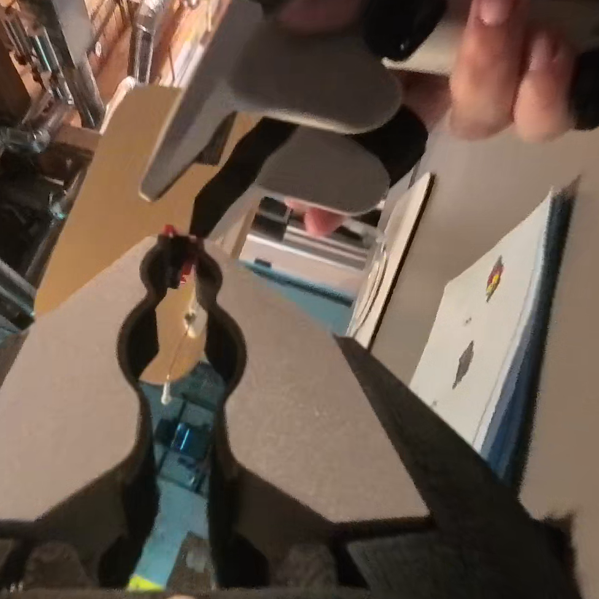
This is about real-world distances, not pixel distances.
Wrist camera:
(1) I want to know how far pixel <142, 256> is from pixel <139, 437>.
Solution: Somewhere around 55 mm.
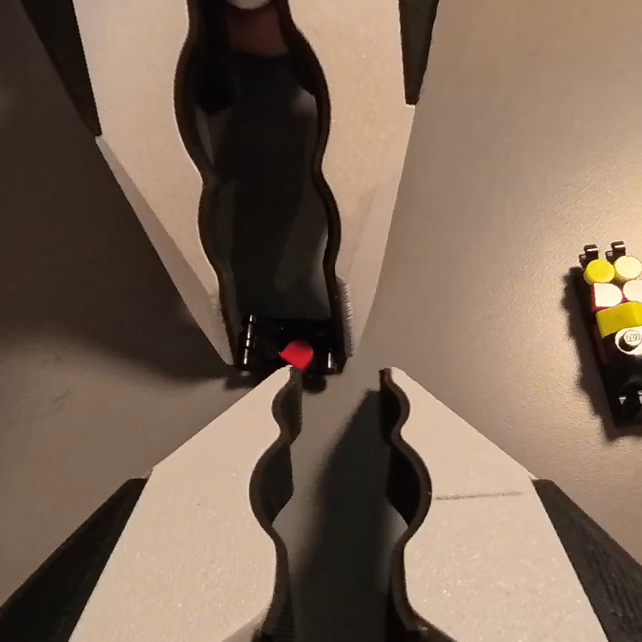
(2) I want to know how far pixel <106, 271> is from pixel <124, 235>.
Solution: Somewhere around 15 mm.
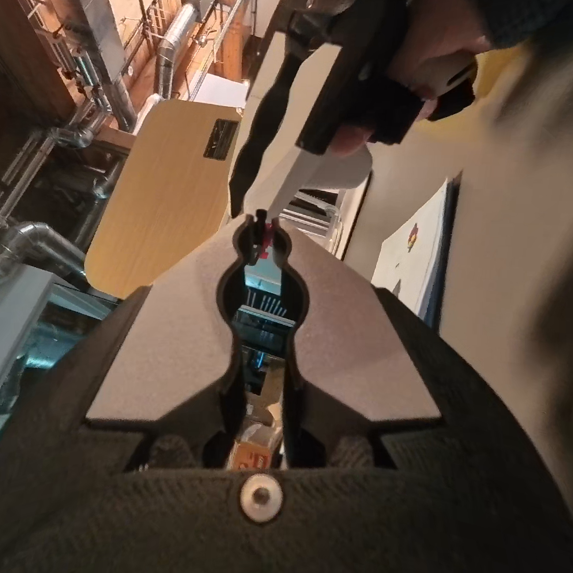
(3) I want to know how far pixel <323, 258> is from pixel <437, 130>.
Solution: Somewhere around 211 mm.
